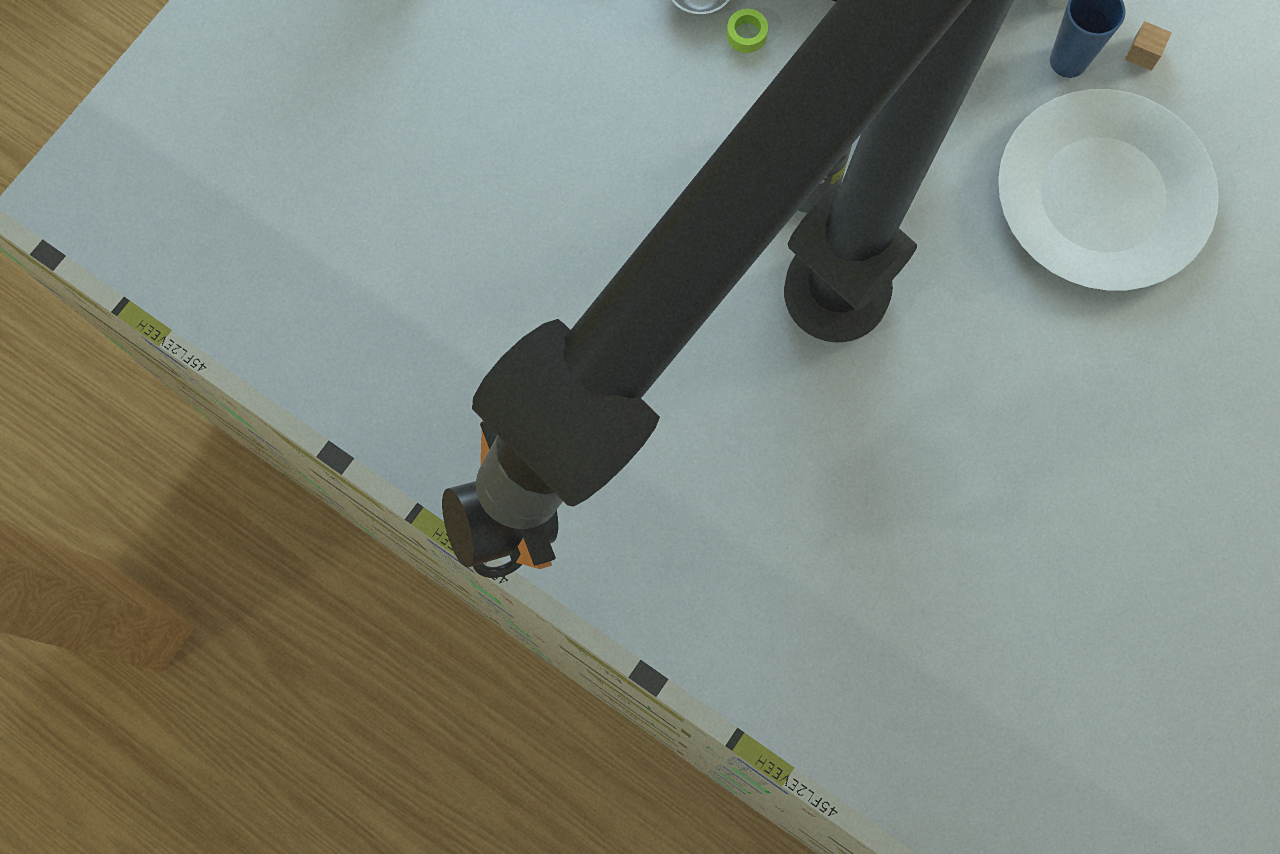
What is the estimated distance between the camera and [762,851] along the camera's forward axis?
2.39 meters

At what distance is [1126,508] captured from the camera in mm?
1569

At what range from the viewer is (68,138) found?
5.603 ft

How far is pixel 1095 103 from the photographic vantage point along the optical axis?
1.68 metres

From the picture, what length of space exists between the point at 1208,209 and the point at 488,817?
4.962 ft

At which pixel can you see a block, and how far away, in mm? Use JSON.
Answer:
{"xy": [1148, 45], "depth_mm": 1673}

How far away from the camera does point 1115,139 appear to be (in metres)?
1.68

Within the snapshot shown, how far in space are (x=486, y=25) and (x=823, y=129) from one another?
2.954ft

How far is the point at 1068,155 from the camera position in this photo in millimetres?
1673

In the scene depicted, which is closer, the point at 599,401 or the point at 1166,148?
the point at 599,401

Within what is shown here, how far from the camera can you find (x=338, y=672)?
8.131 feet

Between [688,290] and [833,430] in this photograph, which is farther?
[833,430]

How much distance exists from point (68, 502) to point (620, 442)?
1.89 meters

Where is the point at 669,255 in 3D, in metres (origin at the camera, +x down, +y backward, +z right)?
(-0.117, -0.966, 0.020)

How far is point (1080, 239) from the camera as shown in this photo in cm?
164.5

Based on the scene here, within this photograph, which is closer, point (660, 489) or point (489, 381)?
point (489, 381)

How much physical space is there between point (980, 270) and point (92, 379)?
1723 millimetres

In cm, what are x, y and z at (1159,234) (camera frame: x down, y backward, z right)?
(-22.4, -164.3, 60.4)
